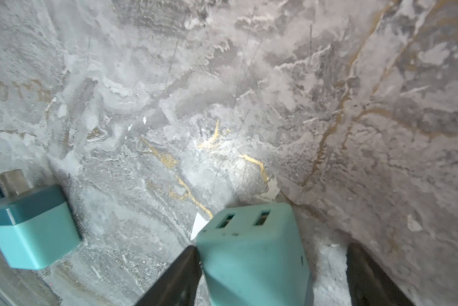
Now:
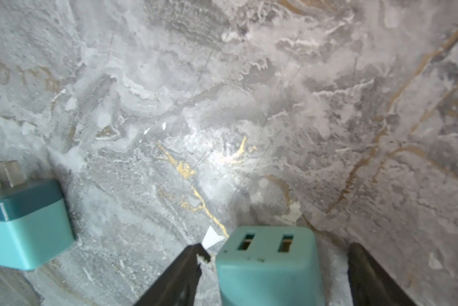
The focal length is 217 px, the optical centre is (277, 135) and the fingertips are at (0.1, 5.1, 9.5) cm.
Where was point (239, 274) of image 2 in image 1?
[218, 250]
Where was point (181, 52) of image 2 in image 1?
[150, 46]
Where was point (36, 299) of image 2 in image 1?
[56, 300]
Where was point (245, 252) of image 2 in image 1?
[222, 230]
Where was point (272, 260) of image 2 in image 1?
[246, 234]
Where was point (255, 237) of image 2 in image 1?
[234, 216]
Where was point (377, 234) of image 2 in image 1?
[353, 201]
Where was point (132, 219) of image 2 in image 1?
[128, 214]
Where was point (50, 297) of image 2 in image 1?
[67, 298]
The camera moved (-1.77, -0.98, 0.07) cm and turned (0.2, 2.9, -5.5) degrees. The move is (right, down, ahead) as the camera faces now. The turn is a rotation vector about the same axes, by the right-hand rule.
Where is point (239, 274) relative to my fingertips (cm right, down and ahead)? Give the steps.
Match in image 1: (218, 250)
Lens distortion: small
With the camera's turn undone = (218, 250) rotated by (-0.2, -2.9, 5.5) degrees = (195, 246)
Disparity in x = 195 - 239 = -44 px
Pixels from centre = 195 - 277 = -82 px
Depth = (focal length * move right - pixels from centre * move ahead) / disparity = (217 * (-1.77) - (-82) * 0.07) / (-44) = (-384.09 - (-5.74)) / (-44) = -378.35 / (-44) = 8.6 cm
Right of the camera: about -1.5 cm
Down from the camera: about 5.1 cm
Offset = (right, down, depth) - fingertips = (-1.5, 5.1, 8.6) - (0.1, 5.1, 9.5) = (-1.6, 0.0, -0.9) cm
Between the fingers? yes
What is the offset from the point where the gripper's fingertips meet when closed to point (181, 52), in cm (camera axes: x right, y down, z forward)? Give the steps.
Match in image 1: (150, 46)
Lens distortion: small
With the camera's turn undone = (150, 46) rotated by (-0.2, -2.9, 5.5) degrees = (145, 32)
Disparity in x = 145 - 181 = -36 px
Pixels from centre = 145 - 277 = -132 px
Depth = (focal length * move right - pixels from centre * move ahead) / disparity = (217 * (-1.77) - (-132) * 0.07) / (-36) = (-384.09 - (-9.24)) / (-36) = -374.85 / (-36) = 10.4 cm
Right of the camera: about -4.6 cm
Down from the camera: about -3.7 cm
Offset = (right, down, depth) - fingertips = (-4.6, -3.7, 10.4) - (0.1, 5.1, 9.5) = (-4.7, -8.8, 0.9) cm
Between the fingers? no
